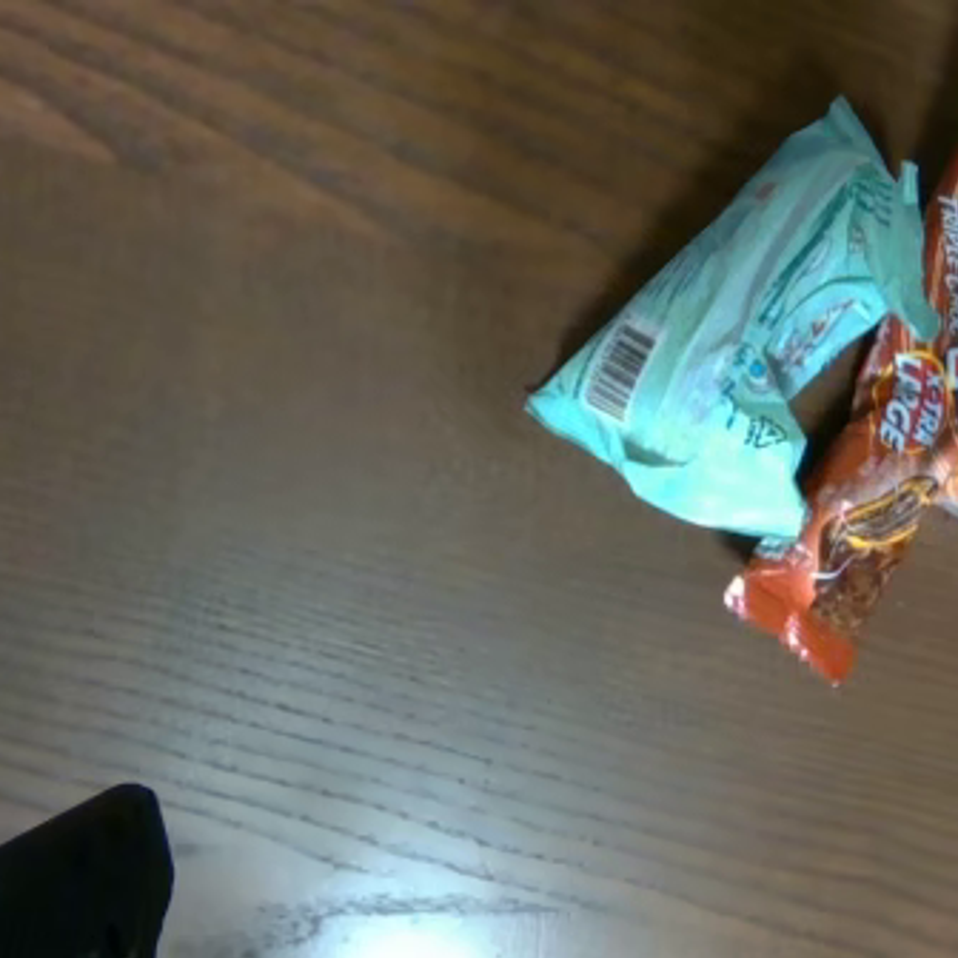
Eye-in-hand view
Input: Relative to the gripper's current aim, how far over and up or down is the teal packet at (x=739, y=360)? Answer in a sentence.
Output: Move 34 mm to the right and 6 mm up.
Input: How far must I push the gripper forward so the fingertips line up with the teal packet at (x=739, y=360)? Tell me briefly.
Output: 151 mm ahead.
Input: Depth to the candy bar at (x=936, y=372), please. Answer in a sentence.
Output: It's about 247 mm away.
